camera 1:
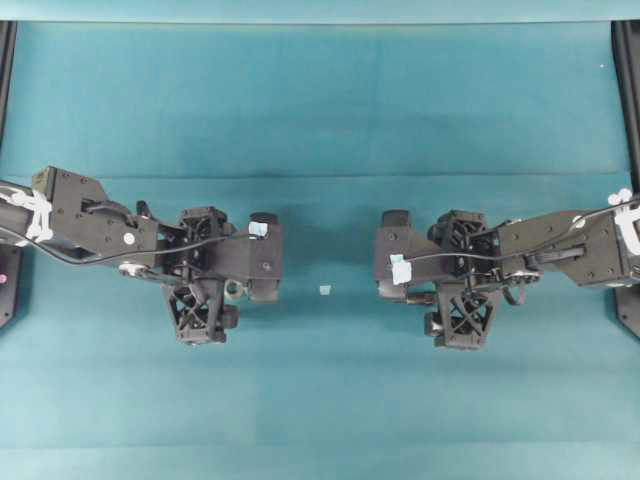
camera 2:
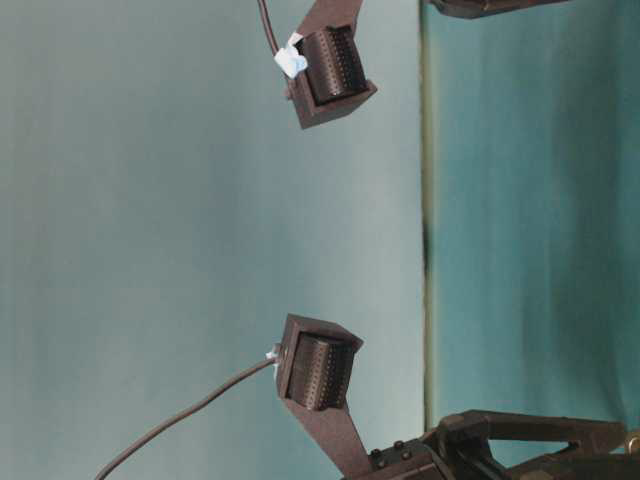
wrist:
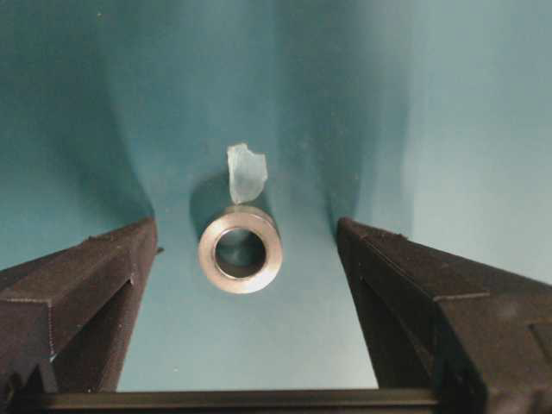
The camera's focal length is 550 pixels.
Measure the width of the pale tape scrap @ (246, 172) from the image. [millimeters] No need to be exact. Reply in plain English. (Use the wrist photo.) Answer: Around 11 millimetres across.
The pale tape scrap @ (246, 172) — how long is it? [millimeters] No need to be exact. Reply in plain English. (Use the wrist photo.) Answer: 17 millimetres or so.
